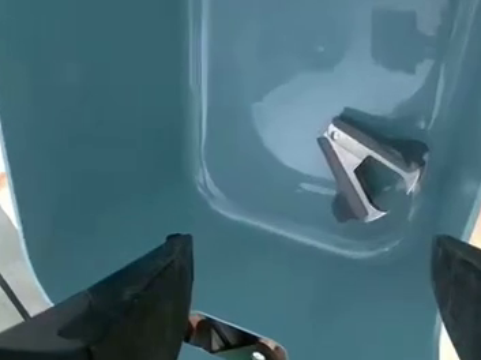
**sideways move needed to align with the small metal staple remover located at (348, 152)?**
Something like 28 millimetres to the right.

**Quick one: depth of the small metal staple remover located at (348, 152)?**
It's 237 millimetres away.

